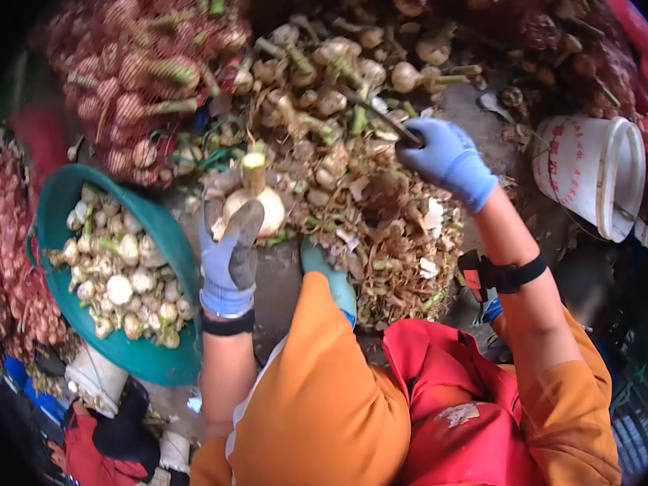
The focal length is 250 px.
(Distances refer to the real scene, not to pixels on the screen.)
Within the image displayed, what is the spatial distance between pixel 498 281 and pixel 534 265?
5.1 cm

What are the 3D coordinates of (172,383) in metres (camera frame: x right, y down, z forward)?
(-0.386, 0.345, 0.462)

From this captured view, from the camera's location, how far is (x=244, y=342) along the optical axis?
278 millimetres

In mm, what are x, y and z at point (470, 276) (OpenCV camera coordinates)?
(189, 43, 280)

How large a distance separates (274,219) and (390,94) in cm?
31.6

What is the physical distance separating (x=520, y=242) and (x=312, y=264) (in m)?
0.355

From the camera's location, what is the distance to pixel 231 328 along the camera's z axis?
0.261 m

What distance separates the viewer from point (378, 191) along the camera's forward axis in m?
0.374

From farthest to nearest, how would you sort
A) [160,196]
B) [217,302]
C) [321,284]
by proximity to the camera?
1. [160,196]
2. [321,284]
3. [217,302]

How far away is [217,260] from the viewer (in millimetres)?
221

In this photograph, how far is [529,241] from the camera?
8.32 inches

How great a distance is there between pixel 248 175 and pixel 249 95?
0.868 feet

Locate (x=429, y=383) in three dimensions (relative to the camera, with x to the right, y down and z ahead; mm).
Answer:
(149, 204, 293)

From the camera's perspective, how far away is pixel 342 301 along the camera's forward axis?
0.442m

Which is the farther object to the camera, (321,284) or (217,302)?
(321,284)

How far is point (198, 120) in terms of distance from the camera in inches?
12.18

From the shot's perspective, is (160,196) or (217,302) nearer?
(217,302)

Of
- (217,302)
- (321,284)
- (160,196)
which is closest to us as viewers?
(217,302)

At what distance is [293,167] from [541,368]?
17.87 inches

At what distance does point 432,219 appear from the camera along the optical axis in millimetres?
399

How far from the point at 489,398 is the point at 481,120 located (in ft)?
1.693

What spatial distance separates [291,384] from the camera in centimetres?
17.4
